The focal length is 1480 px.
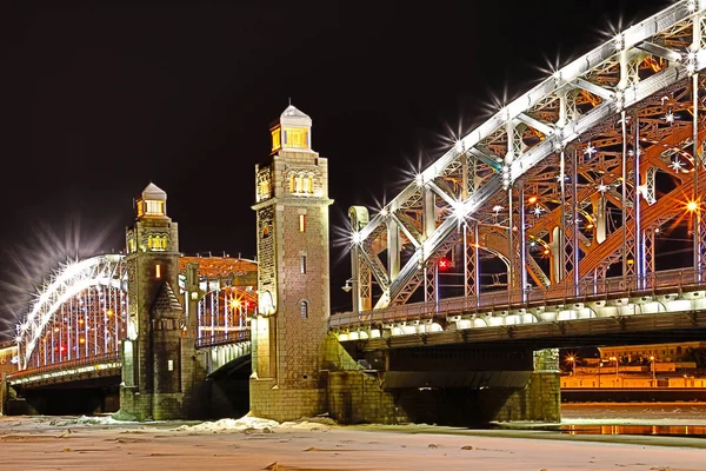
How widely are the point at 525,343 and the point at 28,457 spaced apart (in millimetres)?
29641

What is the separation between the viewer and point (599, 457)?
47.7m

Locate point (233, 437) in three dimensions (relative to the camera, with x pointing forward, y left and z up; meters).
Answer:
(68.06, 5.48, -9.26)

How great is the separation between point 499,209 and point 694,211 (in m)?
22.0

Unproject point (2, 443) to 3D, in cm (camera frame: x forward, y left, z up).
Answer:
(6756, 1595, -946)

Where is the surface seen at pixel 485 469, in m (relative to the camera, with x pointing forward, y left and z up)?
(43.16, -3.85, -6.80)

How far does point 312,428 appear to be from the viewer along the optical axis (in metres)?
76.2

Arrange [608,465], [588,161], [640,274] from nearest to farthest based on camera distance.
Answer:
[608,465] → [640,274] → [588,161]

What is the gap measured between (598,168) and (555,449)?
22634 millimetres

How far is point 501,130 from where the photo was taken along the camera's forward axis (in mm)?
74000

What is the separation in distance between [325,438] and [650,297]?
16.5 m

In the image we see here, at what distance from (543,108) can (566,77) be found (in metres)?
4.12

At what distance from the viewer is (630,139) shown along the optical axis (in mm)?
69000

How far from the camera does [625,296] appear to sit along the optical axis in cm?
5869

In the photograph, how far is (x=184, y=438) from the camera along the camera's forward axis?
6781 cm

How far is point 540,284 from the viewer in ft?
255

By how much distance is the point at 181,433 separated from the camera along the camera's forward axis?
2928 inches

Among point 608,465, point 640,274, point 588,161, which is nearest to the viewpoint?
point 608,465

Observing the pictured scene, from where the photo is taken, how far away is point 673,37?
61250 millimetres

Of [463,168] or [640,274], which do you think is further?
[463,168]

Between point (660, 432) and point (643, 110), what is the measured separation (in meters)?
16.1

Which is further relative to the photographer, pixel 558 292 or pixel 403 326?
pixel 403 326
